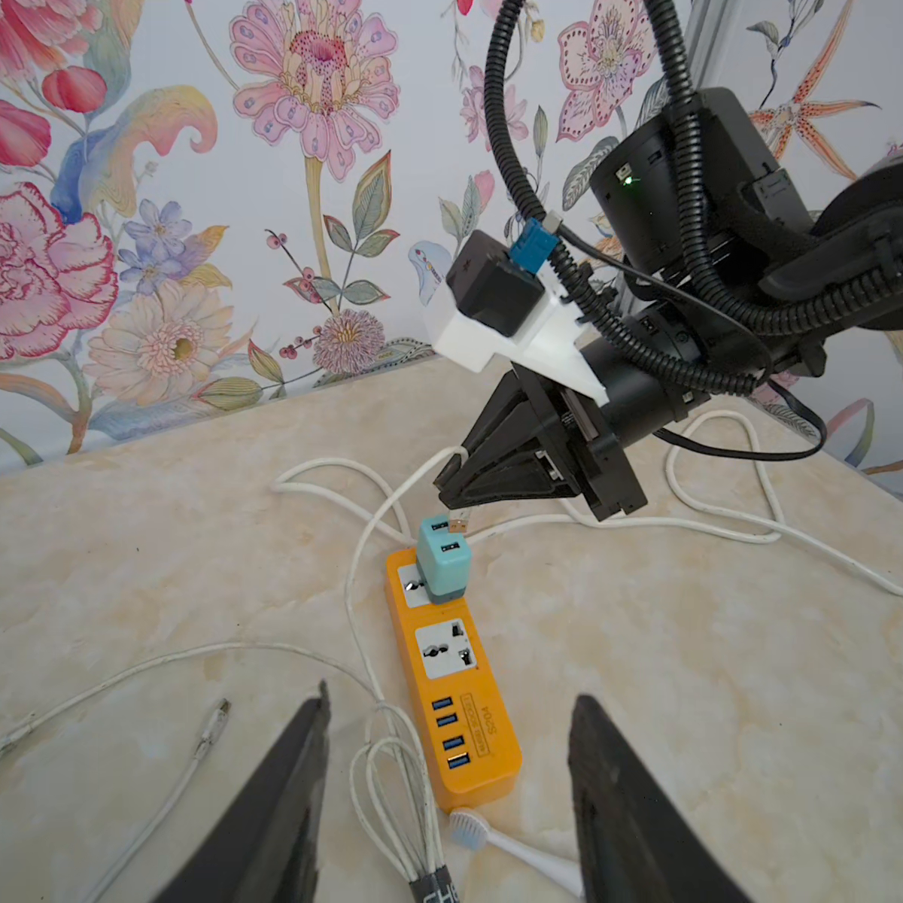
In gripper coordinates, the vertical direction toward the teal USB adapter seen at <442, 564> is down.
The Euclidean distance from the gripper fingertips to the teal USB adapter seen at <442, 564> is 241 millimetres.
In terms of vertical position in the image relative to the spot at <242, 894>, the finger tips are further up.
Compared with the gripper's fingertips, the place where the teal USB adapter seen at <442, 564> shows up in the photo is higher.
